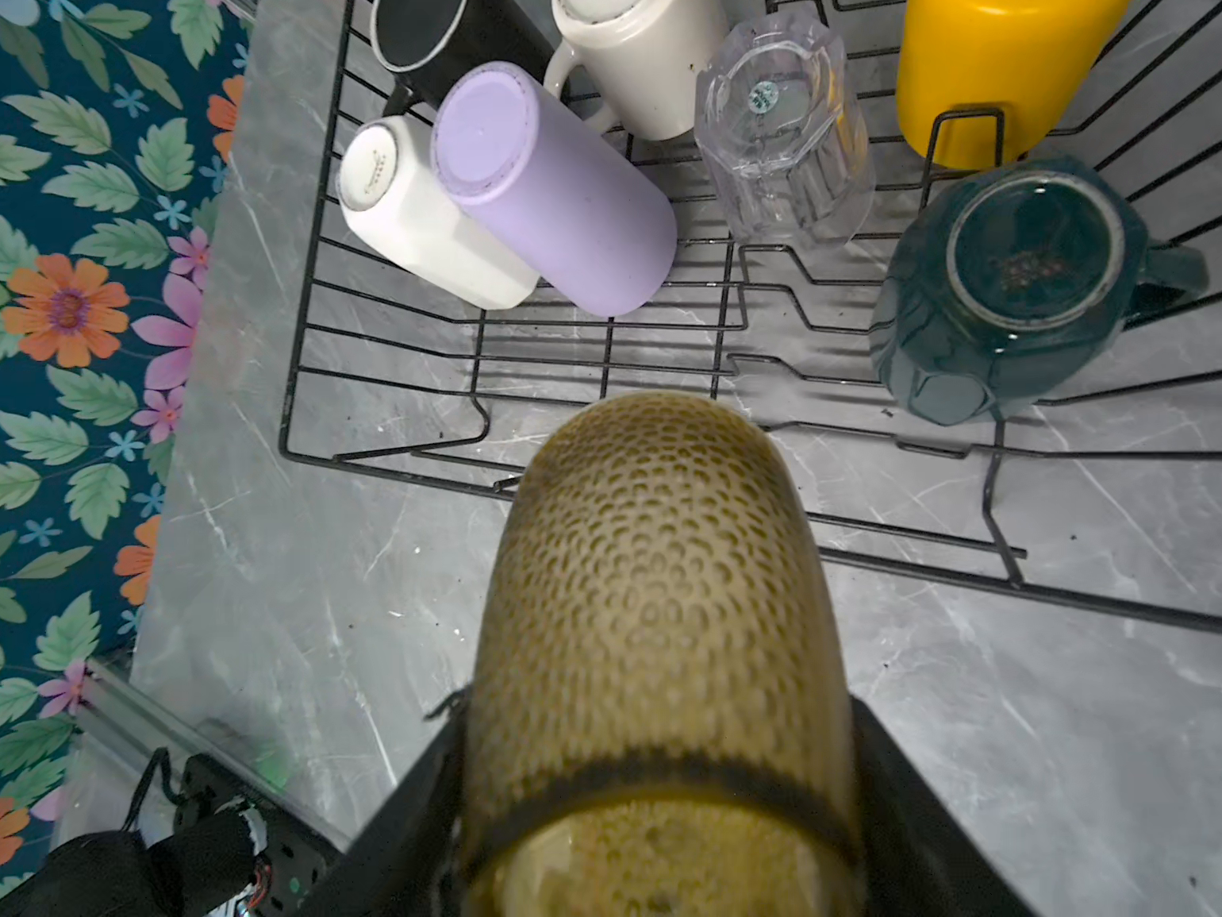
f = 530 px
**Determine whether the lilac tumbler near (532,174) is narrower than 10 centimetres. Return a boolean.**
true

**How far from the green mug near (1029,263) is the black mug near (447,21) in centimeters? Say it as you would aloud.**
thirty-one centimetres

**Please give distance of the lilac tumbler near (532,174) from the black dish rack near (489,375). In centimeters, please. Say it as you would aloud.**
twenty-one centimetres

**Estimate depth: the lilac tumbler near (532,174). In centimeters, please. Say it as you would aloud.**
twenty-three centimetres

